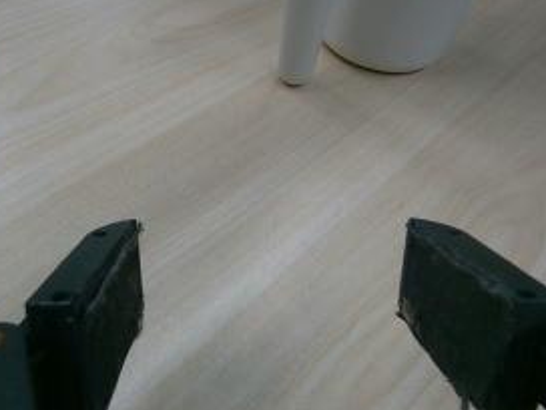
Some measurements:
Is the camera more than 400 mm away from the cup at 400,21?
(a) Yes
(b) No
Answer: (b)
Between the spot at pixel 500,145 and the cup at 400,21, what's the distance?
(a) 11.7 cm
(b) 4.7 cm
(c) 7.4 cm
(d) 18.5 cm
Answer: (c)
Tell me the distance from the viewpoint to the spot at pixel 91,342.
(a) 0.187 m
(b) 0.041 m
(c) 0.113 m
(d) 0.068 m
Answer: (d)
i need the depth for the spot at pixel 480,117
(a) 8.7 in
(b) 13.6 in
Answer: (a)
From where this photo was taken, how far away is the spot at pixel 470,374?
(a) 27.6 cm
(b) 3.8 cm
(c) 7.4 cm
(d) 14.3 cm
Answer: (c)
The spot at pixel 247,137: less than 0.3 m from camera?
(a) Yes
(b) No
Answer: (a)
